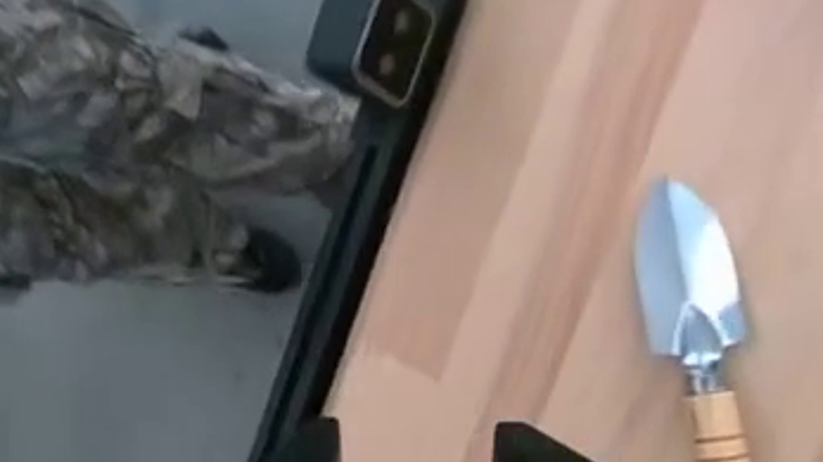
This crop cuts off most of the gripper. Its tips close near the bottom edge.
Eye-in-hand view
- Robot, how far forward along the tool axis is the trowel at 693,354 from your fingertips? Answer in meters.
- 0.167m
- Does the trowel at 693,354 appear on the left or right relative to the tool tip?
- Right
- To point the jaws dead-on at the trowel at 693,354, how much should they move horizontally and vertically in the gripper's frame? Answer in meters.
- Right: 0.114m, then down: 0.053m
